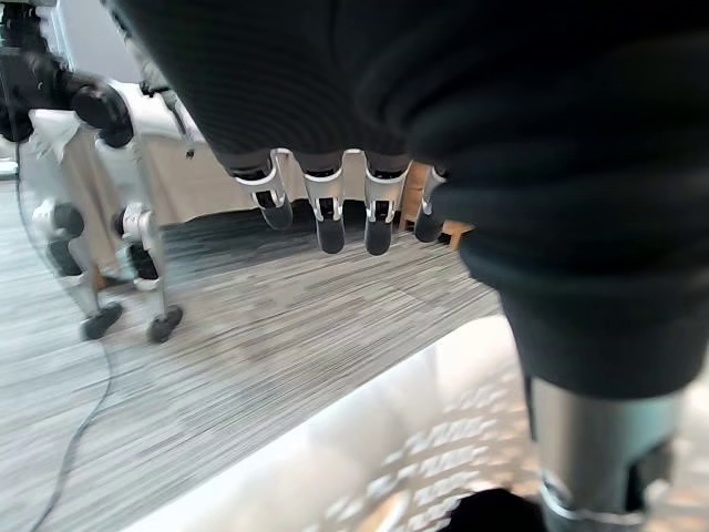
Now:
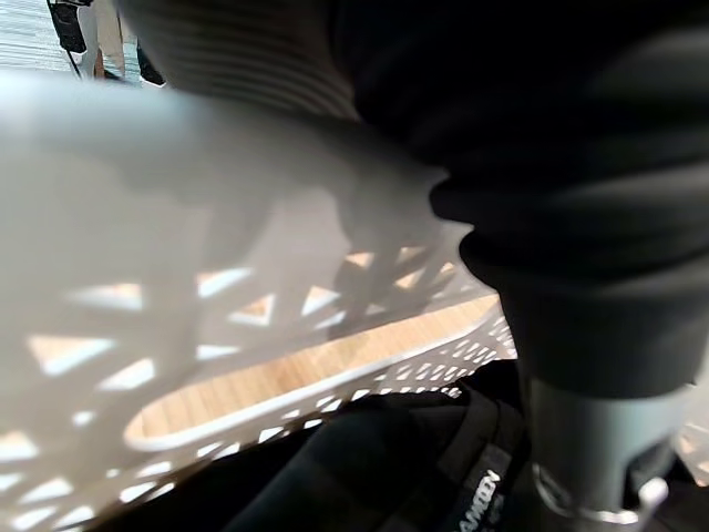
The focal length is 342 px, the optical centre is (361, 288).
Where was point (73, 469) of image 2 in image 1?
out of view
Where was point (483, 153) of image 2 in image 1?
on the gripper
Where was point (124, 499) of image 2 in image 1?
out of view
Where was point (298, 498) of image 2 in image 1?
out of view
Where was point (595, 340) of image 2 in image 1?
on the gripper
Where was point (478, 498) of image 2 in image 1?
out of view
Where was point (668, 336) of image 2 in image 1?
on the gripper
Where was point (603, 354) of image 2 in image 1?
on the gripper
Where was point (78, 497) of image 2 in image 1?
out of view
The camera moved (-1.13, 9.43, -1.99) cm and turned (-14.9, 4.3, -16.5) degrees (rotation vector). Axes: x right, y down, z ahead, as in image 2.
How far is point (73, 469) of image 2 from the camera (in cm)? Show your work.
Match in image 1: out of view, so can't triangulate
Depth: about 6.9 cm
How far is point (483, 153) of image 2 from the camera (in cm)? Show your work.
Match in image 1: it moves with the camera, so can't triangulate
Depth: about 4.9 cm
